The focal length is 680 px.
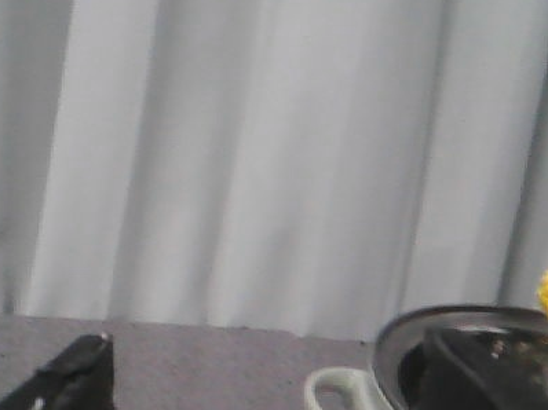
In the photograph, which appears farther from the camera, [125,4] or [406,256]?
[406,256]

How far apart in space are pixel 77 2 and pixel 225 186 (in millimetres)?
213

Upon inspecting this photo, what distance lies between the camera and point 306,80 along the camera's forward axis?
25.08 inches

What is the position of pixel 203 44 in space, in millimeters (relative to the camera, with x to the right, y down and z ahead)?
(-65, -147, 627)

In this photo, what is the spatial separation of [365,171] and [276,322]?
184mm

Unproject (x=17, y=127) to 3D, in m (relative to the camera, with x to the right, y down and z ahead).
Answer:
(-0.232, -0.070, 0.616)

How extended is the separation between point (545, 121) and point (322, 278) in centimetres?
28.6

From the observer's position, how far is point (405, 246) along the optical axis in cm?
70.4

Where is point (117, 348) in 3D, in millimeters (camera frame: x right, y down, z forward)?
(-143, 132, 620)

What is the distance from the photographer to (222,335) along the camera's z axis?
2.226ft

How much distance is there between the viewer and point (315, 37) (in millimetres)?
627

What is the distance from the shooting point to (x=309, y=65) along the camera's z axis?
0.63 meters

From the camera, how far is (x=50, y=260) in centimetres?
64.9

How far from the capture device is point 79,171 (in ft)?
2.06

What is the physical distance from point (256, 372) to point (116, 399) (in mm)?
133

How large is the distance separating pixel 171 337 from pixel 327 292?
0.540ft

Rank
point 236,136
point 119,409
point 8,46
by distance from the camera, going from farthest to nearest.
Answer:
point 236,136, point 8,46, point 119,409

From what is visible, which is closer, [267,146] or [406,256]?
[267,146]

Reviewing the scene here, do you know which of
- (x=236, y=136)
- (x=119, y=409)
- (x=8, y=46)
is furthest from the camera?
(x=236, y=136)

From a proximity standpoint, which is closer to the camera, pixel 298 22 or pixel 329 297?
pixel 298 22

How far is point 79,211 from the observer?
639mm

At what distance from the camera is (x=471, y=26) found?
65.1cm

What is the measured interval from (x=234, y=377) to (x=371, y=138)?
0.843ft
